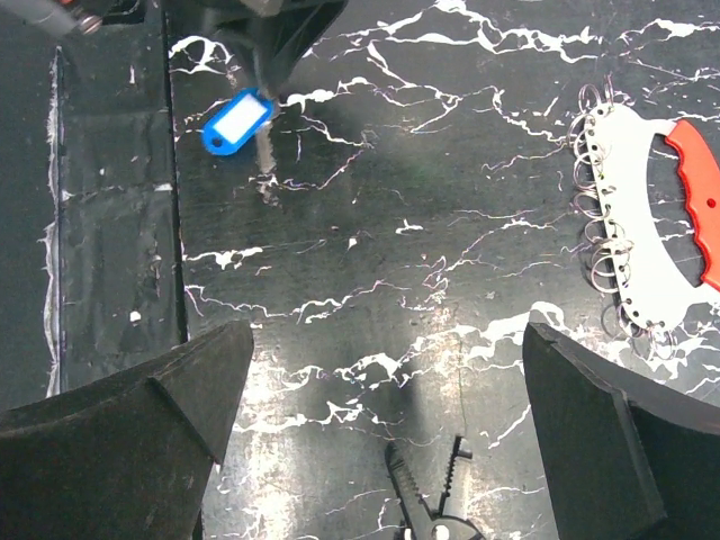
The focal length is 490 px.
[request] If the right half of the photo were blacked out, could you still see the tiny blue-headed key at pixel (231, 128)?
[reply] yes
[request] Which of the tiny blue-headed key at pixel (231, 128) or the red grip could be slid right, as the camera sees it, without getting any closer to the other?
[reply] the red grip
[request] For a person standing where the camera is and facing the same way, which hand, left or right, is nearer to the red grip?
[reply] right
